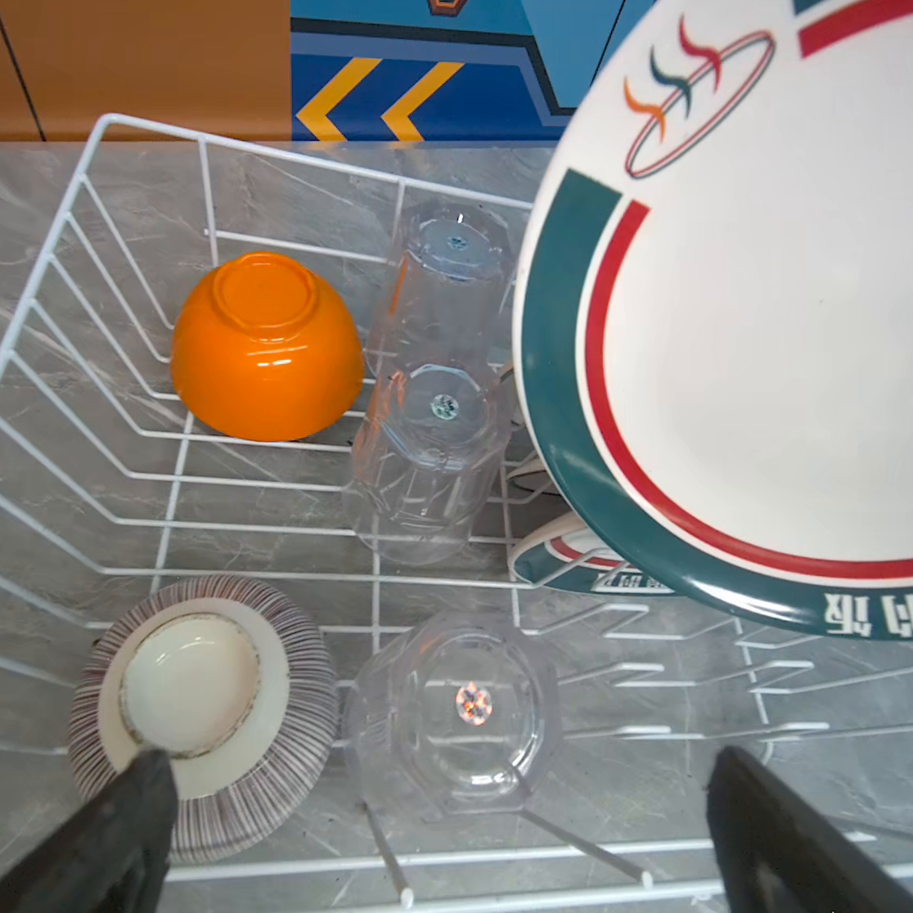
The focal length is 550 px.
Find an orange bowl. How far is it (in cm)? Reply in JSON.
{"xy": [266, 344], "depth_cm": 29.8}
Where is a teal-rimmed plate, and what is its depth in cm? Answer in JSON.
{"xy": [883, 294], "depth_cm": 13.3}
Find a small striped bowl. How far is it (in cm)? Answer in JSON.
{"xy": [222, 821], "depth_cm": 20.8}
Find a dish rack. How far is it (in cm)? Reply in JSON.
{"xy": [92, 501], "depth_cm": 30.3}
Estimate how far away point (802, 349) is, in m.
0.144
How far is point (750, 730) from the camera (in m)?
0.336
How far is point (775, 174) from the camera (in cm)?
12.5
